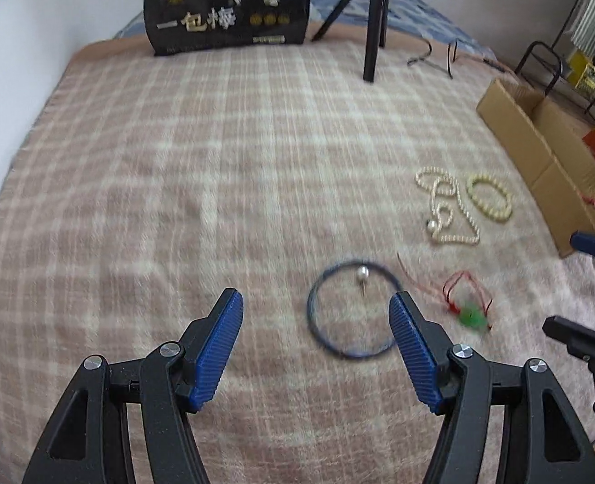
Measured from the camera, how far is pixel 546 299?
19.2 centimetres

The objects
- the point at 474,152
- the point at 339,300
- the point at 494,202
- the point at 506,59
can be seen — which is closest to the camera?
the point at 339,300

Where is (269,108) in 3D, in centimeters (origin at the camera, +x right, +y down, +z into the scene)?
(-3.0, -13.5, 26.1)

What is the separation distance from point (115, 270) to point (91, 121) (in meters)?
0.20

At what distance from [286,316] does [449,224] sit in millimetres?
158

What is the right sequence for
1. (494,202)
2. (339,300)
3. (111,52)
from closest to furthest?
(339,300) → (494,202) → (111,52)

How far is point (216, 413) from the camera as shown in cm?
14.3

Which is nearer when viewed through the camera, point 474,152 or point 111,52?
point 474,152

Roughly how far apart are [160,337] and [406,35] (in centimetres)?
61.3

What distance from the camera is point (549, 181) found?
0.22 meters

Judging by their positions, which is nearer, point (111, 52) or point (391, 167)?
point (391, 167)

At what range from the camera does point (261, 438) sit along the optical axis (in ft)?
0.46

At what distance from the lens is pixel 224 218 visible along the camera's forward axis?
0.20m

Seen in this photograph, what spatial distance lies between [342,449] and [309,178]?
0.20 meters

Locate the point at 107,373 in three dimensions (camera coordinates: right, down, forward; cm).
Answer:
(-6.1, 4.3, 6.7)

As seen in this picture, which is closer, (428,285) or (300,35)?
(428,285)

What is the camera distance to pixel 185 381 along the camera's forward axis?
71mm

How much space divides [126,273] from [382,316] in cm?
18.1

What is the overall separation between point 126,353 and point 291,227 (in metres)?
0.15

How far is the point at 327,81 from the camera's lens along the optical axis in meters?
0.30

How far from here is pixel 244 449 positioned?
0.444ft

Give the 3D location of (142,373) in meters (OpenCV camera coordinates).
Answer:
(-0.045, 0.039, 0.066)

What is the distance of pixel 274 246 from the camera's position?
19.6cm
